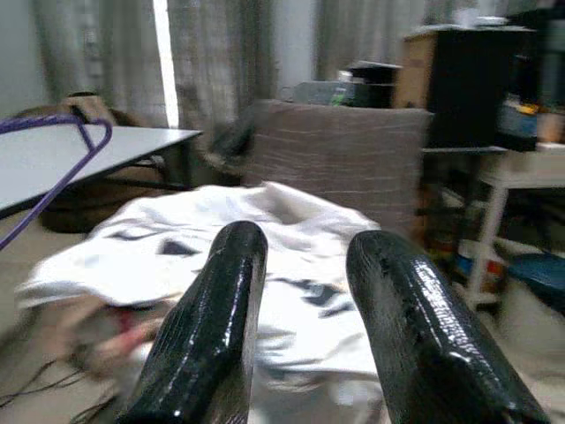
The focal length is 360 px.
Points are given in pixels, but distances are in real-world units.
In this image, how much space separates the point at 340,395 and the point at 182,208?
1.227 ft

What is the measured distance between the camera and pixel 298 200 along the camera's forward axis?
600mm

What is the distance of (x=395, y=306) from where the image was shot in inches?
2.72

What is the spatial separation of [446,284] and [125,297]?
1.232 ft

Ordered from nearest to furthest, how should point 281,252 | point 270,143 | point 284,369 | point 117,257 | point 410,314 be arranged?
point 410,314, point 284,369, point 117,257, point 281,252, point 270,143

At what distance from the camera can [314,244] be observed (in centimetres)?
56.4

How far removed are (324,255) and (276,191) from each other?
0.143m

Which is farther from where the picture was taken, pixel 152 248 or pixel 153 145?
pixel 153 145

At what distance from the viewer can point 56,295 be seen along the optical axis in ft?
1.297

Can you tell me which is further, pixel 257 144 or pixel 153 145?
pixel 153 145

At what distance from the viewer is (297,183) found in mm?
797

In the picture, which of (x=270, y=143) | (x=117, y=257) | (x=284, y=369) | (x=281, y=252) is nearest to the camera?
(x=284, y=369)

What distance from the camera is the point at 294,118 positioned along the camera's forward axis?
82.2cm

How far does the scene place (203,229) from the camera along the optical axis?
0.558m

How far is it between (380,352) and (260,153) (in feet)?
2.584

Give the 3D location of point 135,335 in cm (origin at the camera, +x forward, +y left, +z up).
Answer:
(36.4, 14.9, -13.0)

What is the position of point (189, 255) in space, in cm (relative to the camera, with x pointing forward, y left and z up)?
(47.8, 12.3, -6.4)

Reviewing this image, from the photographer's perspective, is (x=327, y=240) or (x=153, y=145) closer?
(x=327, y=240)

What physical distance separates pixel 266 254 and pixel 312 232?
0.490 metres

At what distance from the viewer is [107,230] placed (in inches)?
20.55

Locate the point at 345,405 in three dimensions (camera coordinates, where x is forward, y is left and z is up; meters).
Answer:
(0.321, -0.059, -0.178)

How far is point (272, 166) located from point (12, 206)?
1.721 feet

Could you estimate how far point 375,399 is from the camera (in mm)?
320
